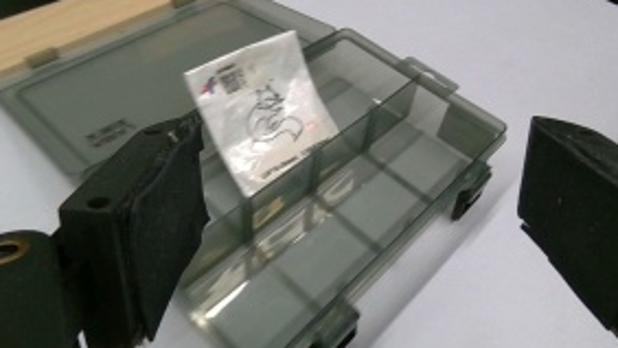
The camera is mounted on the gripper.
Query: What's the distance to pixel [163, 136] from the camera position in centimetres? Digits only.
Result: 9.5
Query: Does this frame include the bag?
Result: yes
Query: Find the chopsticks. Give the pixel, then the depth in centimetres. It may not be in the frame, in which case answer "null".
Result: null
